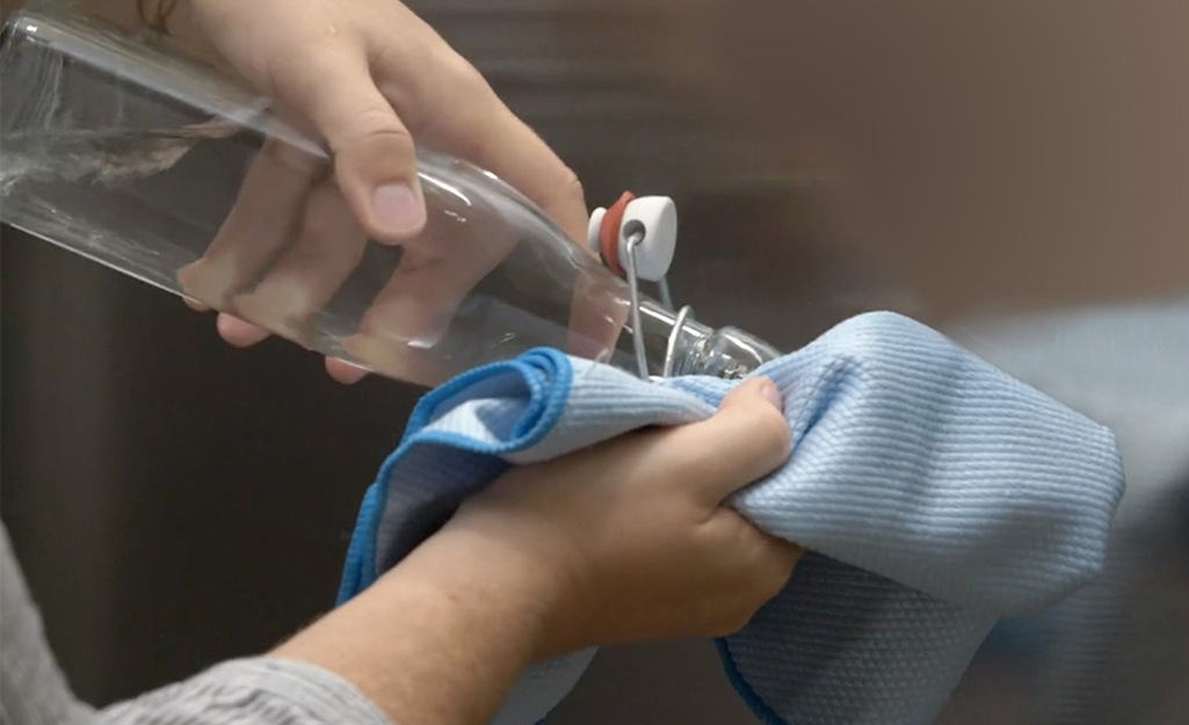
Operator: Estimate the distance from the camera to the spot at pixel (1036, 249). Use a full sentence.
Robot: The spot at pixel (1036, 249) has a depth from the camera of 56.2 cm.
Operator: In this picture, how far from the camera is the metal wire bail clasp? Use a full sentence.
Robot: The estimated depth of the metal wire bail clasp from the camera is 55.0 cm.
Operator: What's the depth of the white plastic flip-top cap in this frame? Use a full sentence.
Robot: The depth of the white plastic flip-top cap is 54.6 cm.
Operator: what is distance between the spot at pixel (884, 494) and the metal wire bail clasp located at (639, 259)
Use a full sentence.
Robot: The Euclidean distance from the spot at pixel (884, 494) to the metal wire bail clasp located at (639, 259) measures 14.5 cm.
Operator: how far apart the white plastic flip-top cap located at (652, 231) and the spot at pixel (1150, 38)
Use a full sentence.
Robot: The spot at pixel (1150, 38) lies at a distance from the white plastic flip-top cap located at (652, 231) of about 16.4 cm.
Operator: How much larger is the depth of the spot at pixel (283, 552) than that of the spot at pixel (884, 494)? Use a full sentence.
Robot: The spot at pixel (283, 552) sits deeper in the scene than the spot at pixel (884, 494), by 29.9 cm.
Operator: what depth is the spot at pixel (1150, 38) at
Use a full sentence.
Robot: The range from the camera to the spot at pixel (1150, 38) is 54.1 cm.
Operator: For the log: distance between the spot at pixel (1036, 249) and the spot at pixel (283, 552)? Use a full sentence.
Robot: The real-world distance between the spot at pixel (1036, 249) and the spot at pixel (283, 552) is approximately 34.0 cm.
